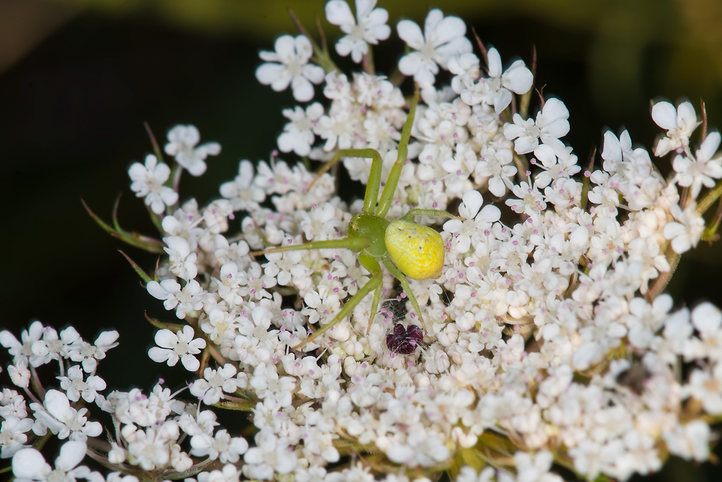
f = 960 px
**Question:** Please tell me the depth of the surface at x=556, y=124 as seen from the camera. Give it in mm.
**Answer:** ~65 mm

**Question:** How much distance separates the camera from the white five-petaled flower @ x=431, y=44? Give it in mm.
**Answer:** ~71 mm

**Question:** camera to the spider on flower @ x=381, y=233 distance pls
Give it in mm.
**Answer:** ~65 mm

**Question:** What's the distance to the surface at x=311, y=289 from the camera position? Give it in mm.
**Answer:** ~65 mm

